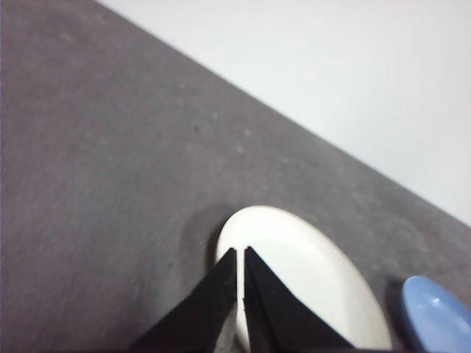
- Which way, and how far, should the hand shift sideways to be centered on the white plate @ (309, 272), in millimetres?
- 77mm to the right
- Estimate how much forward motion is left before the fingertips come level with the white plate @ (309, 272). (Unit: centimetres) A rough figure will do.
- 22cm
